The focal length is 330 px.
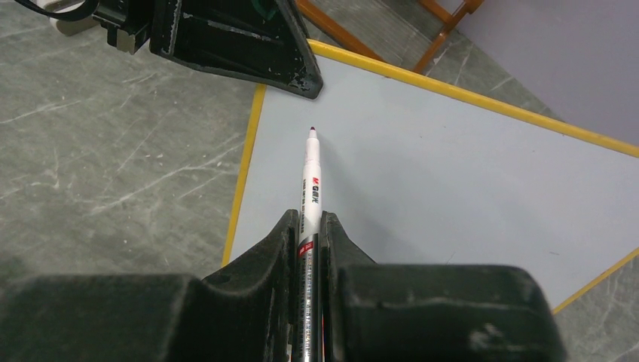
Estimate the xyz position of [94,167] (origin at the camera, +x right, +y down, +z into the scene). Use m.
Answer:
(-0.257, -0.013, 0.361)

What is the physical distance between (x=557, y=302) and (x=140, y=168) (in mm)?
476

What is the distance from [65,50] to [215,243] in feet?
0.97

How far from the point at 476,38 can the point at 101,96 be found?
1.926 feet

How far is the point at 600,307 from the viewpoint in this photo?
1.603ft

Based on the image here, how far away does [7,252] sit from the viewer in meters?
0.32

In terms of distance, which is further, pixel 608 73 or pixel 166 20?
pixel 608 73

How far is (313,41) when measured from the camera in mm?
178

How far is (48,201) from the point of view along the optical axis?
34.0 centimetres

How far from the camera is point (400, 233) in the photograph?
0.890 feet

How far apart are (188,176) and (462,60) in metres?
0.48

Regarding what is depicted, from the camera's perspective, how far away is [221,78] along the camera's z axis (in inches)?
16.98

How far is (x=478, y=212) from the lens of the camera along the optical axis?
0.26 metres

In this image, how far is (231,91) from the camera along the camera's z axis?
430 millimetres

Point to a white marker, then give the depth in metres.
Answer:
[310,170], 0.164 metres

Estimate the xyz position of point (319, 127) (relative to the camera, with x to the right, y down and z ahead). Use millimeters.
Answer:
(-4, -33, 212)

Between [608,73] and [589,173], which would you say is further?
[608,73]

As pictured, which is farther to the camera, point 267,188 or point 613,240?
point 613,240
